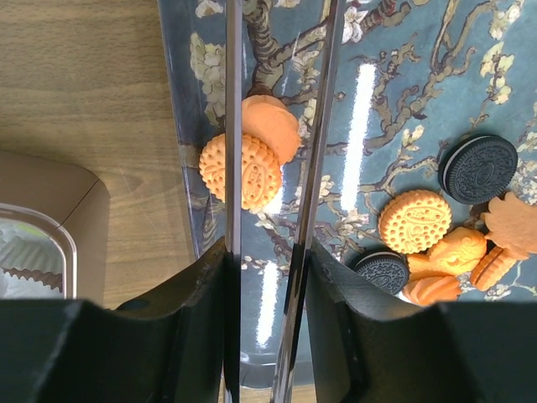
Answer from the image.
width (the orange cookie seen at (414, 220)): 46 mm
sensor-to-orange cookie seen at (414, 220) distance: 216 mm
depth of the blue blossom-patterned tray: 182 mm
